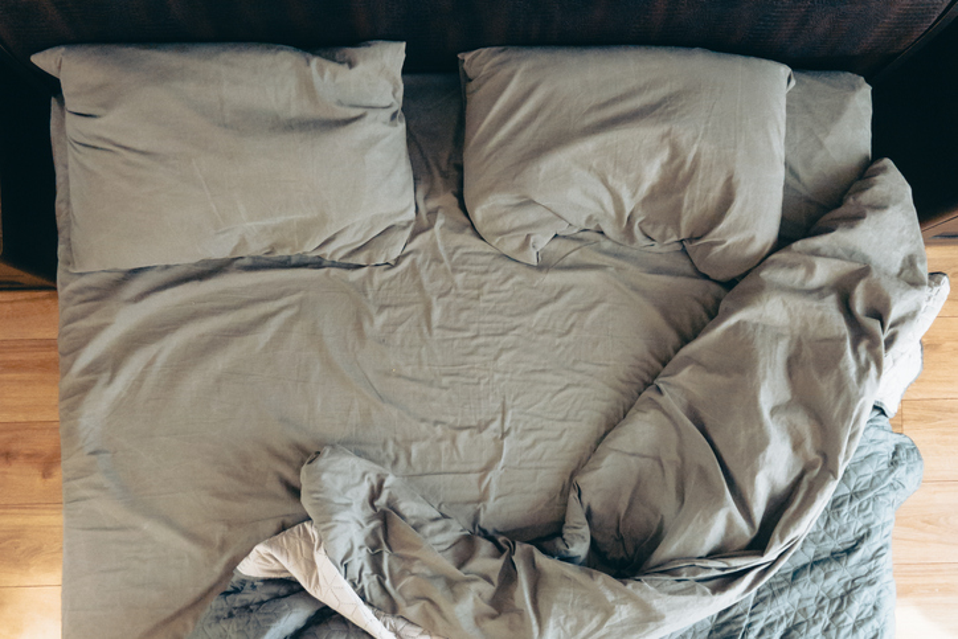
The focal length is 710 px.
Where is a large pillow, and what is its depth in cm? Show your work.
Pixel: (234, 151)
Edges: (68, 148), (406, 156)
Size in pixels = sqrt((406 - 68)^2 + (156 - 148)^2) = 338 px
Actual size: about 66.0 cm
Depth = focal length * actual size / size in pixels = 710 * 66.0 / 338 = 138.6 cm
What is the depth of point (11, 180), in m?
1.509
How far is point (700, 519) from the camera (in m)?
1.284
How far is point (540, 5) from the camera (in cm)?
144.7
